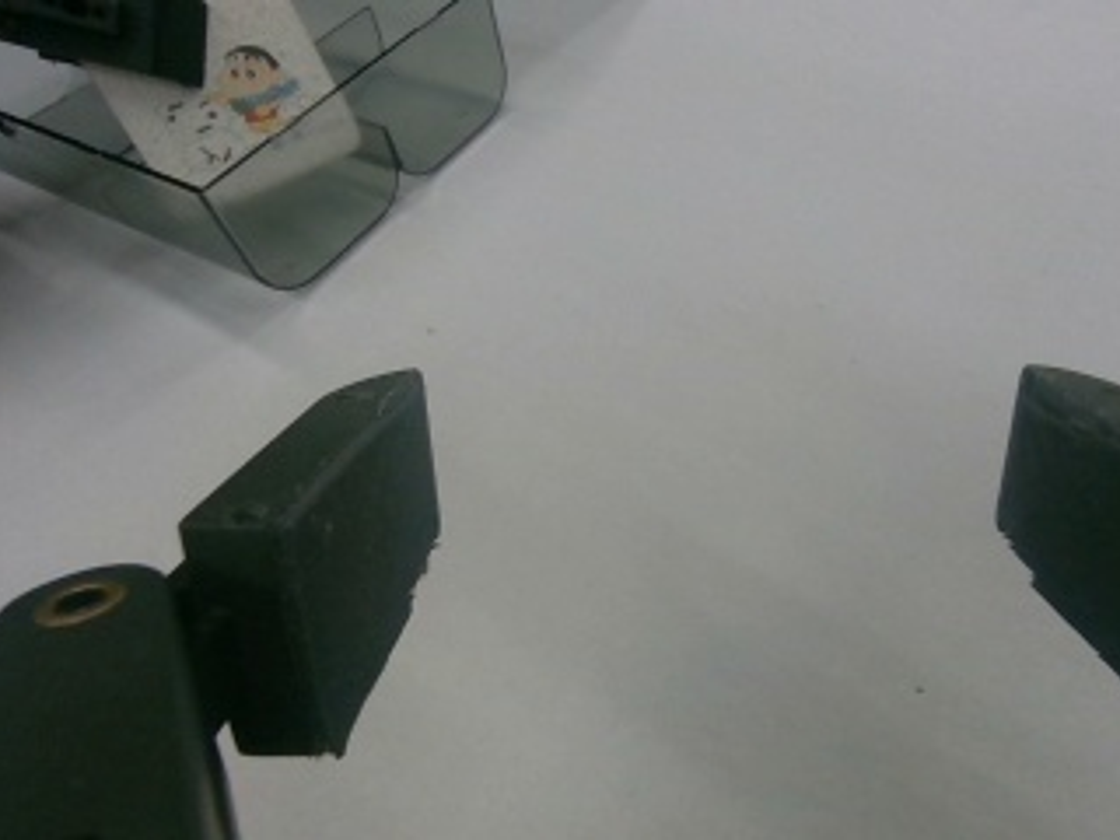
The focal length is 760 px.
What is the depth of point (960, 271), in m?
0.215
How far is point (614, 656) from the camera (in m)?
0.157
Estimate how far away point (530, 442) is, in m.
0.191
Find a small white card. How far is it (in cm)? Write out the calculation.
Location: (197, 131)
Edge pixels: (140, 152), (316, 57)
Span in the image = √((316 - 140)² + (152 - 57)²) = 200 px
Real span ≈ 5.7 cm
Depth = focal length · real span / span in the image = 760 · 5.7 / 200 = 21.7 cm
